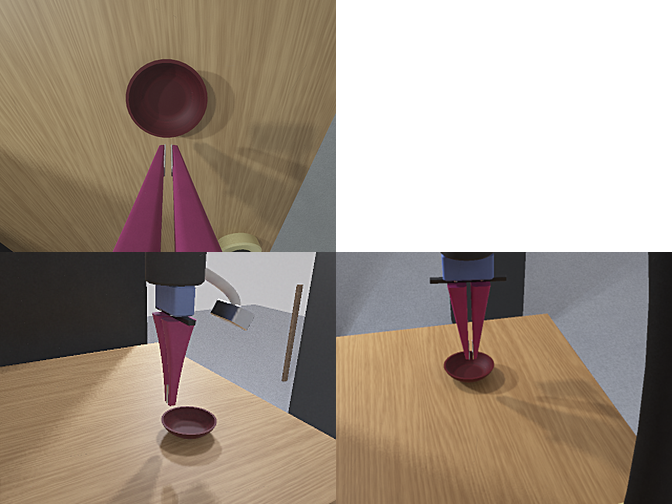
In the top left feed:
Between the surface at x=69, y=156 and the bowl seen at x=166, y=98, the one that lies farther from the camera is the surface at x=69, y=156.
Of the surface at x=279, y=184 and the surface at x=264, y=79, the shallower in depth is the surface at x=264, y=79.
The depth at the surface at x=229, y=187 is 0.233 m.
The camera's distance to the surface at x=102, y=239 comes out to 0.316 m.
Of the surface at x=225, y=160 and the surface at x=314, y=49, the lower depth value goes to the surface at x=314, y=49.
